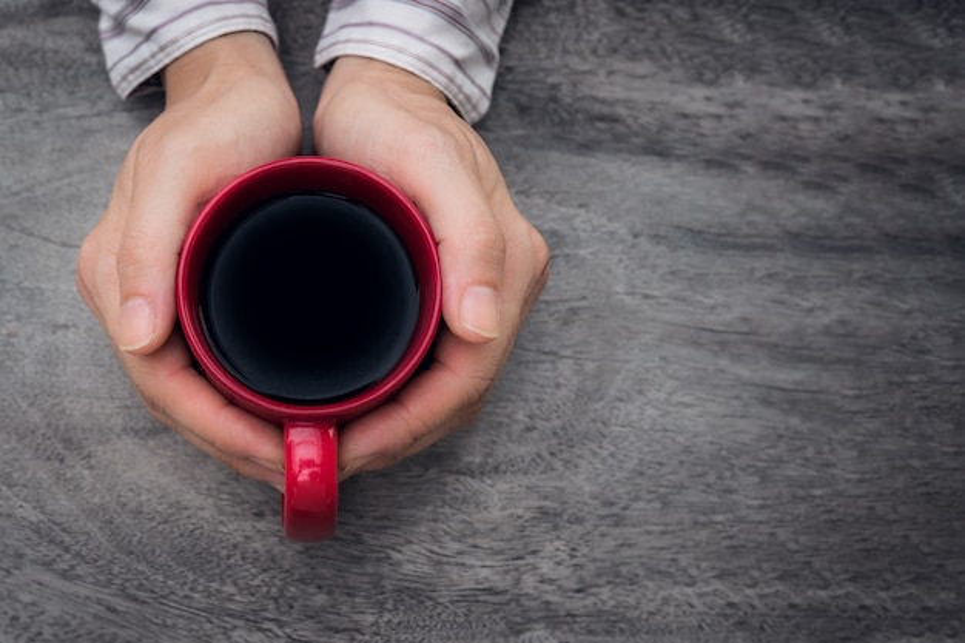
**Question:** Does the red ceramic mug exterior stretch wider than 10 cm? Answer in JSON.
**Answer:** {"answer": false}

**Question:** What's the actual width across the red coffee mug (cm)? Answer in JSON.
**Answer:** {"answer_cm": 8.6}

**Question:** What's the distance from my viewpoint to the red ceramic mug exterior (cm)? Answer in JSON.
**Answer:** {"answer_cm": 43.8}

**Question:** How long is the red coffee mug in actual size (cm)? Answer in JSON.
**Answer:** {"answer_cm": 12.7}

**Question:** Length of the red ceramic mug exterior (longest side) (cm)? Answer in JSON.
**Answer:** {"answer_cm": 11.9}

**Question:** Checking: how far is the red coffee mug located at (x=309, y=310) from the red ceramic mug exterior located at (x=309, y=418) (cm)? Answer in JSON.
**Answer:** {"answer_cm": 6.8}

